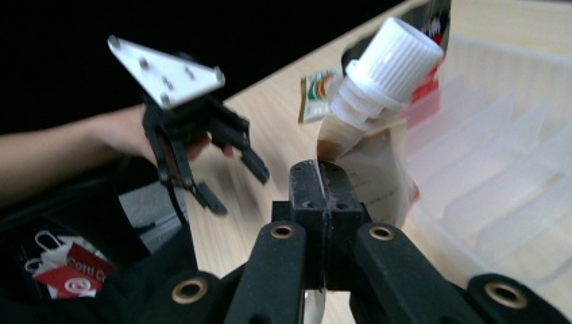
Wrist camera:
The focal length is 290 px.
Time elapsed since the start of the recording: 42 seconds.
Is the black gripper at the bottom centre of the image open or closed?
Closed
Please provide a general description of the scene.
A black gripper in the foreground is at a pouch with a white screw cap, above a light wood-coloured table. A clear compartmented tray lies to the right, and a small packet and a red and black package are visible farther back. On the left, a person's arm extends to a second black gripper-like device with a white plate, and a red and white bag is visible below.
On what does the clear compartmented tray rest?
The clear compartmented tray rests on a light wood-coloured table.
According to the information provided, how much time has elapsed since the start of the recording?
42 seconds
Roughly how much farther back than the spouted pouch near <374, 168> is the spot at pixel <484, 213>? Use a full sentence.
The front-to-back separation from the spouted pouch near <374, 168> back to the spot at pixel <484, 213> is 10 cm.
